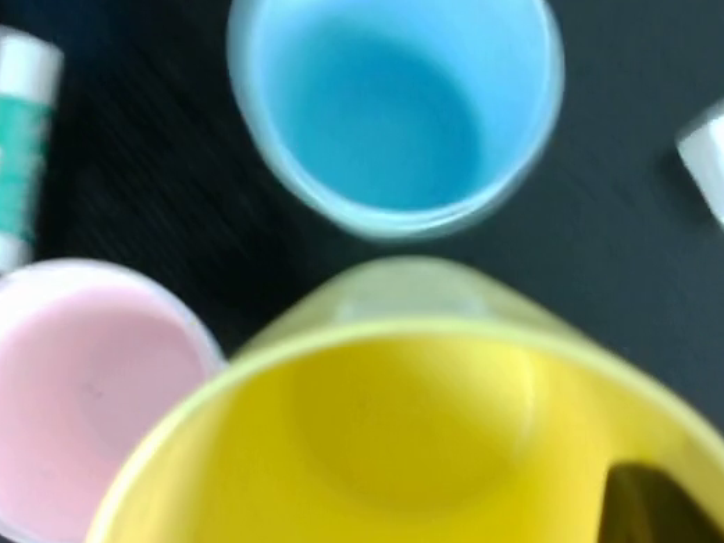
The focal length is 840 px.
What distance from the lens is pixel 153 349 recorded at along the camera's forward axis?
0.300 metres

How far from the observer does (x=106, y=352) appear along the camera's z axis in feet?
0.961

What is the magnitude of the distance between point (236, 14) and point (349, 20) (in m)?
0.044

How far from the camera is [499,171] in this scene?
12.36 inches

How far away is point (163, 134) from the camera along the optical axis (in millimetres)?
321

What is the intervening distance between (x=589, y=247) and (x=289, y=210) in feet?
0.389

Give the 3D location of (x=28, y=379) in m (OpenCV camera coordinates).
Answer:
(-0.106, 0.035, 0.264)

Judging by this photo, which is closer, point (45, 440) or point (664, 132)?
point (45, 440)

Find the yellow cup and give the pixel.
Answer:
(382, 460)

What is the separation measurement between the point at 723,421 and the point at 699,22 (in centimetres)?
15.8

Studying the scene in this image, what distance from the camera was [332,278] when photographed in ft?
1.037

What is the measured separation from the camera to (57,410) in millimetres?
275

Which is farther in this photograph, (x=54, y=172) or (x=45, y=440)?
(x=54, y=172)

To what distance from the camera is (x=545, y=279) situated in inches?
13.06

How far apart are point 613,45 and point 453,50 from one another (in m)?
0.071

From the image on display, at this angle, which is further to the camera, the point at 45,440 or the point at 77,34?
the point at 77,34

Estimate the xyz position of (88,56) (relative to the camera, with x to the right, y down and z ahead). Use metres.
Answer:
(-0.105, -0.083, 0.323)

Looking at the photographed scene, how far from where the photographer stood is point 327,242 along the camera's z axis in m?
0.319
